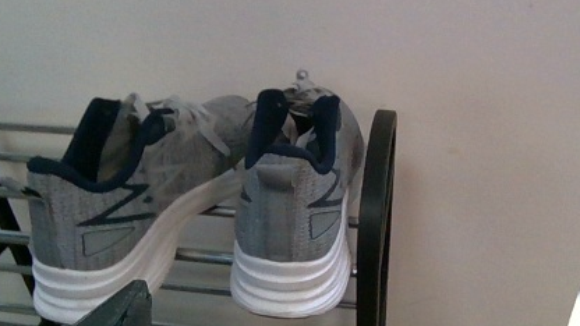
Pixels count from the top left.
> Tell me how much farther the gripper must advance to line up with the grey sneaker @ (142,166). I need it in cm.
24.1 cm
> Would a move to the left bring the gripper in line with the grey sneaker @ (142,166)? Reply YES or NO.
YES
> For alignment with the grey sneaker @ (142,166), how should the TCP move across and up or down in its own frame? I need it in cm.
13.5 cm to the left and 10.6 cm down
